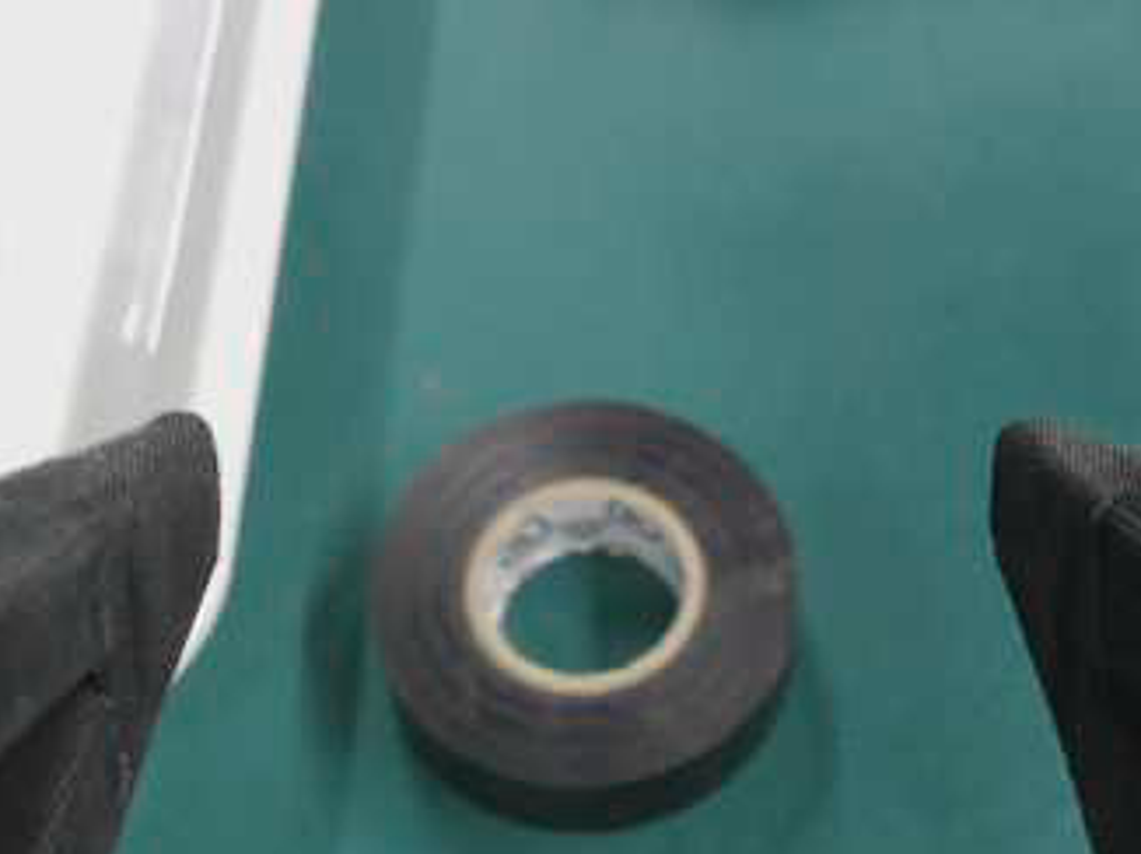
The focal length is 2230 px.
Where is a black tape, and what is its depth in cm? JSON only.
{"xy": [565, 754], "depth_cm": 33.1}
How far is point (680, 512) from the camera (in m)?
0.351
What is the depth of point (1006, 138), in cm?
41.3
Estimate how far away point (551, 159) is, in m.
0.414
